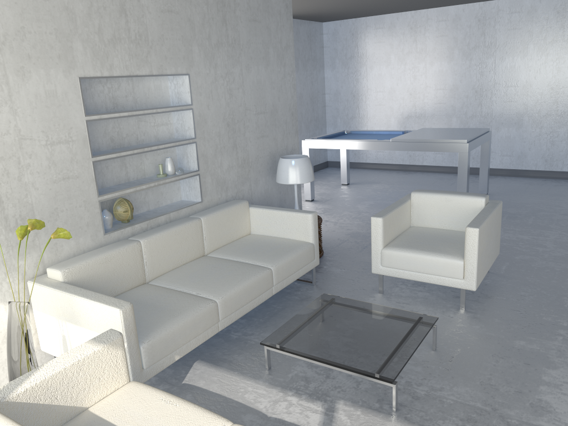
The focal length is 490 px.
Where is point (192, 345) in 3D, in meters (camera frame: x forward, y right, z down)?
(2.75, -0.51, 0.74)

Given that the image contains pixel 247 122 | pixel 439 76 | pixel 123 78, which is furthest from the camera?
pixel 439 76

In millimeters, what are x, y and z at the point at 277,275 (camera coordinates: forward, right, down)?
(3390, -44, 434)

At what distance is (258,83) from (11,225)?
2450mm

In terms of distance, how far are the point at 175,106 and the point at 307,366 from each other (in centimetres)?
204

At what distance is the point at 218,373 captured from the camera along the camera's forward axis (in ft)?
9.17

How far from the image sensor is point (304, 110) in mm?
8162

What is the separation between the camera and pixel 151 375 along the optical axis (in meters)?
2.51

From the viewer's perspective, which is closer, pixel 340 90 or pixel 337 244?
pixel 337 244

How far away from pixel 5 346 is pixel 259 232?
1.99 metres

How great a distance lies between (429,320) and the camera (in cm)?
285

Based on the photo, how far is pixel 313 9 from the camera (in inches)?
267

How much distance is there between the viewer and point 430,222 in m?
3.93

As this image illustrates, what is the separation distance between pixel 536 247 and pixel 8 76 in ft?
14.1

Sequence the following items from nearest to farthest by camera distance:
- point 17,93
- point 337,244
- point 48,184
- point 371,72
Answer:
point 17,93 → point 48,184 → point 337,244 → point 371,72

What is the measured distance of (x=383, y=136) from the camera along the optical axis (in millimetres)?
6521

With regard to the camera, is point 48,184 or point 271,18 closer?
point 48,184

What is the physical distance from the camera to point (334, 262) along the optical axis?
14.4 feet

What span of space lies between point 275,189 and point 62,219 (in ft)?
7.34

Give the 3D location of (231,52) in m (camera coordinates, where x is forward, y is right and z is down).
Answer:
(4.04, -0.43, -1.32)

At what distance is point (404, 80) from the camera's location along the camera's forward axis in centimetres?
788

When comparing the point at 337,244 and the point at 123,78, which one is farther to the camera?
the point at 337,244

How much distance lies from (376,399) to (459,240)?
61.3 inches
